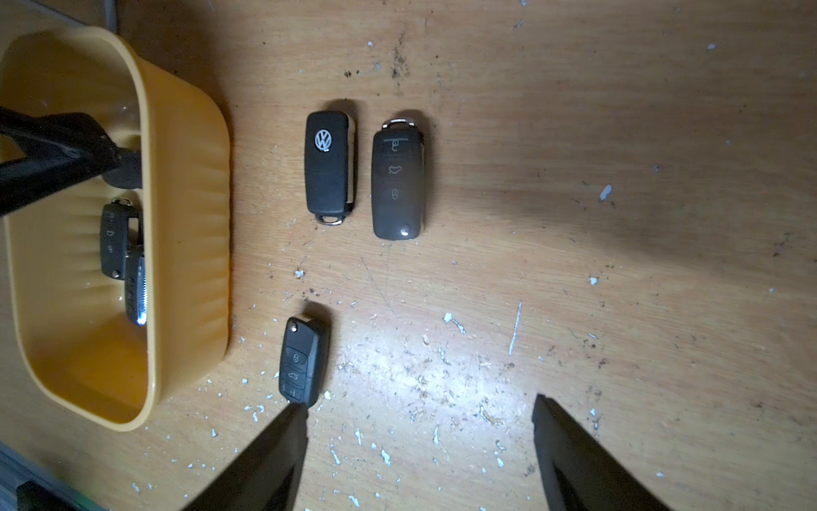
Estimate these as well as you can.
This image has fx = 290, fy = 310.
Up/down (gripper camera) from the gripper's centerline to the box at (186, 221) ... up
the box at (186, 221) L/R of the gripper ... left
fingertip plane to the box at (186, 221) (centimeters) ... 11.8
